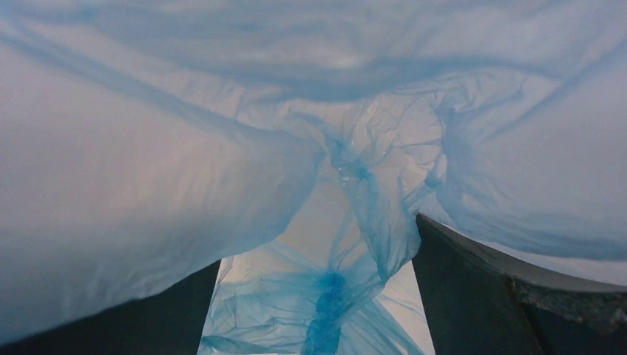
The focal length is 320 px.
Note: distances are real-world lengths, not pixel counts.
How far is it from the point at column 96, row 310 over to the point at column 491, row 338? 3.5 inches
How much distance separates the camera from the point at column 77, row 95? 8.9 inches
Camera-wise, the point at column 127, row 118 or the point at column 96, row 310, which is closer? the point at column 96, row 310
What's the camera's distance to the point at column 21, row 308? 1.9 inches
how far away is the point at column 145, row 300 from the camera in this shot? 3.2 inches
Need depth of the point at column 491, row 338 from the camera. 3.1 inches
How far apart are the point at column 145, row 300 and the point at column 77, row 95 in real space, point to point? 8.4 inches
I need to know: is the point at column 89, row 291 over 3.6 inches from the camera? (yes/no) no
